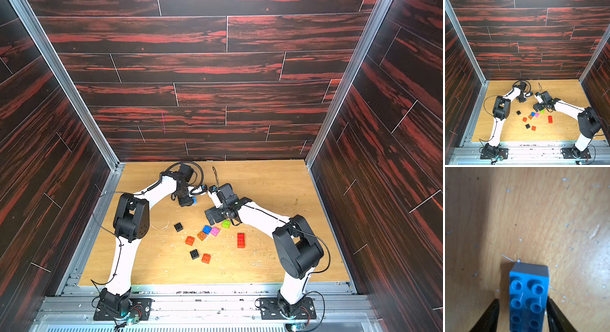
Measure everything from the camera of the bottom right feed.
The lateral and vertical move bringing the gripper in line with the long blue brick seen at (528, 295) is 6 millimeters right and 23 millimeters up.
